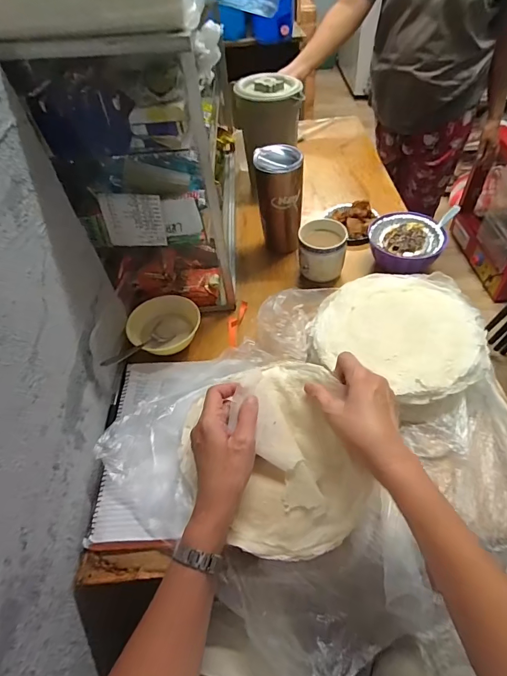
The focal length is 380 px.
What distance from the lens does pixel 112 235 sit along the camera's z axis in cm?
57.1

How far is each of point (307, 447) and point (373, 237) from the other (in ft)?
1.42

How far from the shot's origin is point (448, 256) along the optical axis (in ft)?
5.97

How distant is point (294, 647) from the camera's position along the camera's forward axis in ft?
1.37

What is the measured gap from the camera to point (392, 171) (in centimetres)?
148.3

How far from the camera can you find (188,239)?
587 millimetres

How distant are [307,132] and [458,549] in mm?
1151

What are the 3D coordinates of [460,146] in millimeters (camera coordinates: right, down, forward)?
(698, -644, 1232)

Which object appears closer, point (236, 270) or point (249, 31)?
point (236, 270)

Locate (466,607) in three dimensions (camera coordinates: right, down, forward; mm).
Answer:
(179, 224, 316)

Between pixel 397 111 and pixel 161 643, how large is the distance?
1.42 metres

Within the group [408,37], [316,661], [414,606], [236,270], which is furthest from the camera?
[408,37]

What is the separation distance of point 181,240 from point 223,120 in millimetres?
634

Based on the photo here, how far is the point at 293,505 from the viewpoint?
431 millimetres

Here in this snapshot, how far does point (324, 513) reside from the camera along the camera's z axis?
1.369ft

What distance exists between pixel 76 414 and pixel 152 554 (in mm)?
185

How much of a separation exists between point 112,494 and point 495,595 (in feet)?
1.34

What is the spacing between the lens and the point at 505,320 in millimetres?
1272

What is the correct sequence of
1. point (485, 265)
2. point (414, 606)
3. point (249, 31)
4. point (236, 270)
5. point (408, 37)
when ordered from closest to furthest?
point (414, 606), point (236, 270), point (408, 37), point (485, 265), point (249, 31)

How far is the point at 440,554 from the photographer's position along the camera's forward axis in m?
0.33

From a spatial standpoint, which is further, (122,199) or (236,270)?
(236,270)

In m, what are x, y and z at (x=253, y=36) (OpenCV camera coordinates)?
(0.005, -1.447, 1.810)

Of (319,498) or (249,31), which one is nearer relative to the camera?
(319,498)
